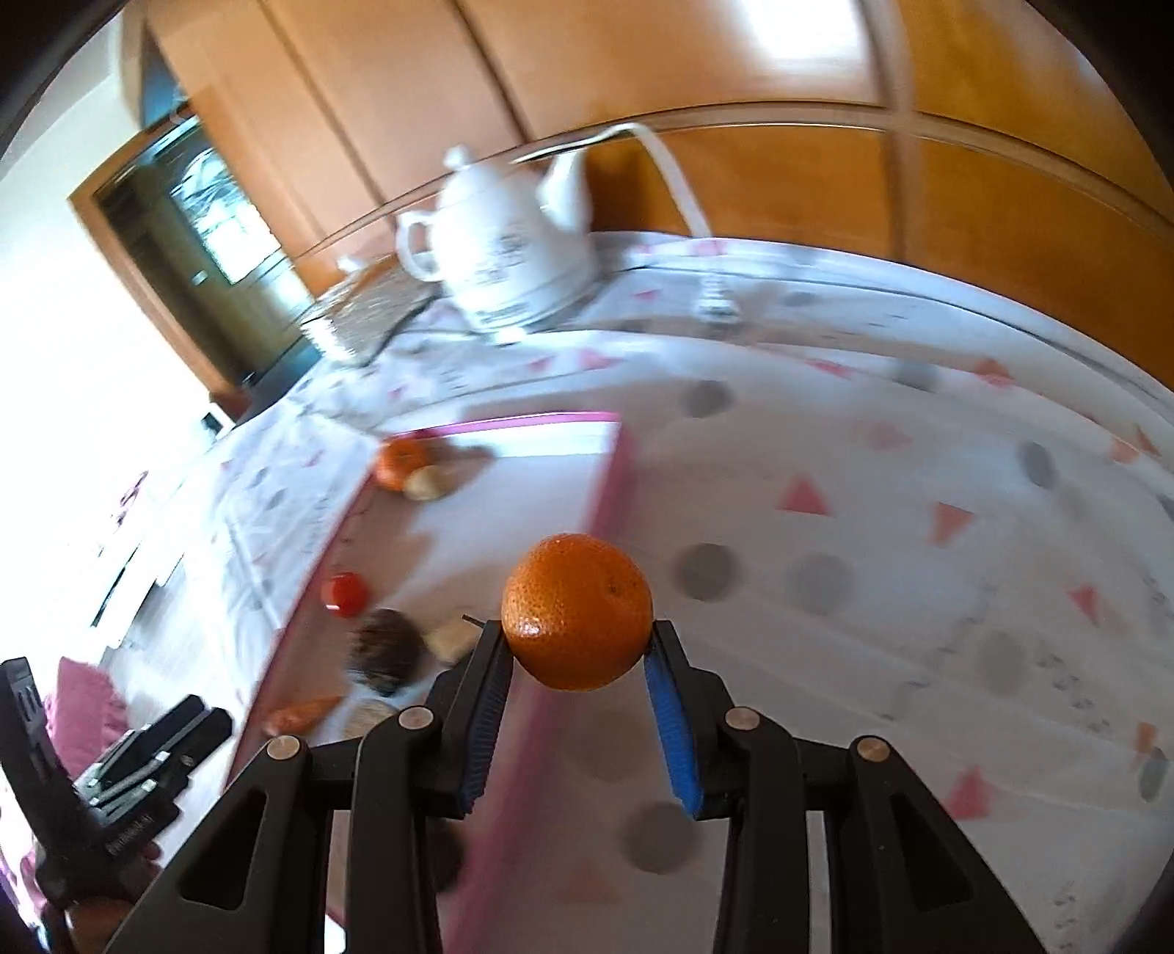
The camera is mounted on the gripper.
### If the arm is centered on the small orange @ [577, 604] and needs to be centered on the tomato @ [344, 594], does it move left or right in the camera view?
Left

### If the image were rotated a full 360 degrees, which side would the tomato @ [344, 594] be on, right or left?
Left

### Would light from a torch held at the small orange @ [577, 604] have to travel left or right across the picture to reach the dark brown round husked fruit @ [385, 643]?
Left

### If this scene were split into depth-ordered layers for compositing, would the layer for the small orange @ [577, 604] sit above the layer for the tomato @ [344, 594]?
Yes

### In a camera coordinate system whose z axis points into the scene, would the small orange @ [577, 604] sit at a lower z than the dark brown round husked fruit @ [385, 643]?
Yes

